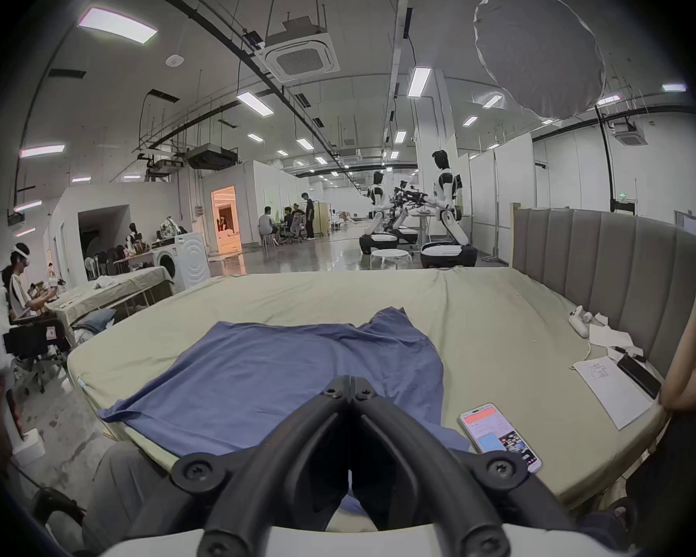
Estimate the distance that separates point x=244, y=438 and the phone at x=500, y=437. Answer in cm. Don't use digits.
thirty-eight centimetres
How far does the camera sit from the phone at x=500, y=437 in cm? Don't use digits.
twenty-one centimetres
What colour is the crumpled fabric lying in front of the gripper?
It's a muted blue.
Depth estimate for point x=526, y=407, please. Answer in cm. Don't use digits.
twenty-five centimetres
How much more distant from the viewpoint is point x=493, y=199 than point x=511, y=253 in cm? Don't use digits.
one hundred eighty-five centimetres
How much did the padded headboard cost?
Can't tell the headboard's price from a photo.
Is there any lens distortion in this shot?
Yes, strong fisheye with dark corners
